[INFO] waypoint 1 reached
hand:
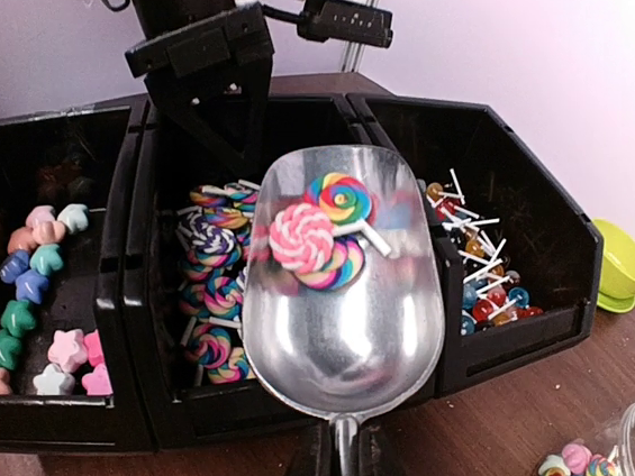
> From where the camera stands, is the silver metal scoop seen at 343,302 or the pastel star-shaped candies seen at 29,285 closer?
silver metal scoop
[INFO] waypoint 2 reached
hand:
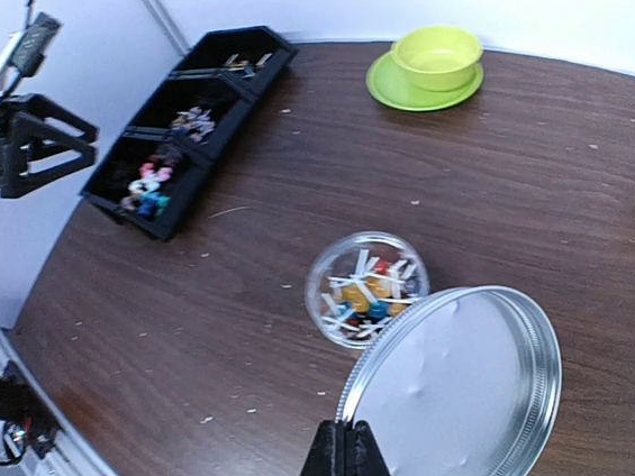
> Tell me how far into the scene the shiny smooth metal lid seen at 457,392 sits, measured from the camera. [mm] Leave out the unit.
115
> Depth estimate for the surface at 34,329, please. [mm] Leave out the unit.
503
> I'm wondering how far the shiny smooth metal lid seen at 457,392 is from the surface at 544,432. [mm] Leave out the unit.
54
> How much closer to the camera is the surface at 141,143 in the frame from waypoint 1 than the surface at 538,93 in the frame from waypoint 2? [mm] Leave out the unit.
230
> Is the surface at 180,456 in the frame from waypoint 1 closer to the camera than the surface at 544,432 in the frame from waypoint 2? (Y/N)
N.
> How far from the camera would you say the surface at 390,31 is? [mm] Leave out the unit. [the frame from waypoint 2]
549
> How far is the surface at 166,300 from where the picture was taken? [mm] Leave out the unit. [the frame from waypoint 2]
435
